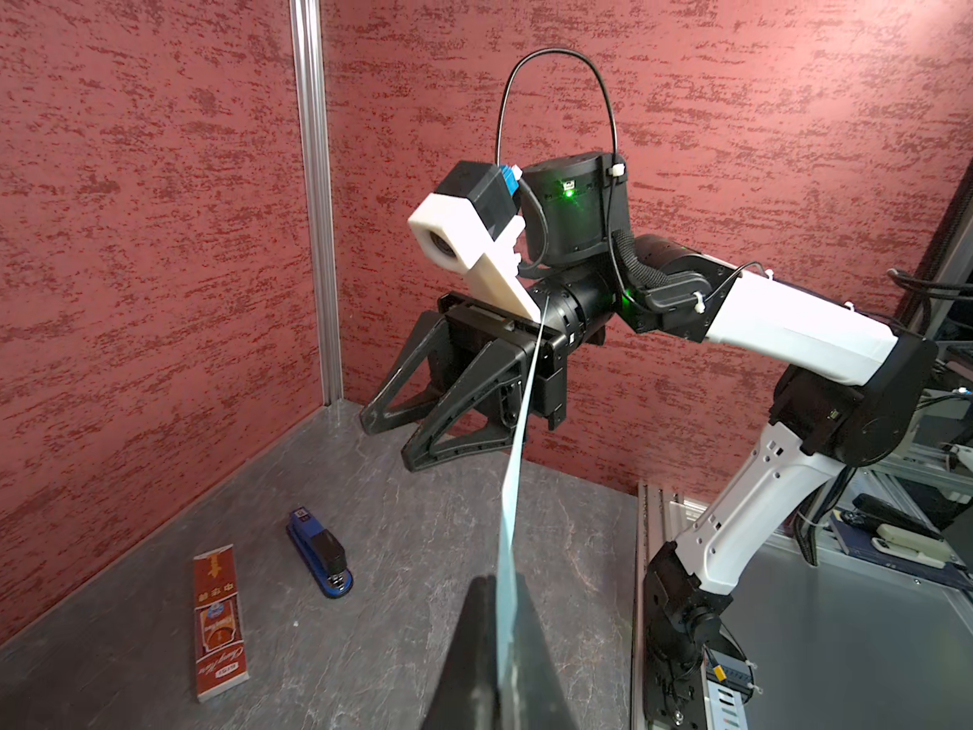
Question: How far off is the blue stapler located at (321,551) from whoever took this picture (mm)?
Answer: 576 mm

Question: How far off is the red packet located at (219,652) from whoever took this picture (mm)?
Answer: 484 mm

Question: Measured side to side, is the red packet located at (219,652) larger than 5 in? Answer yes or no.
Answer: No

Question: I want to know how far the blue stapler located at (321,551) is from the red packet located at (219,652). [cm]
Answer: 14.2 cm

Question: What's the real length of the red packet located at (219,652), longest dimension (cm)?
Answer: 18.6 cm

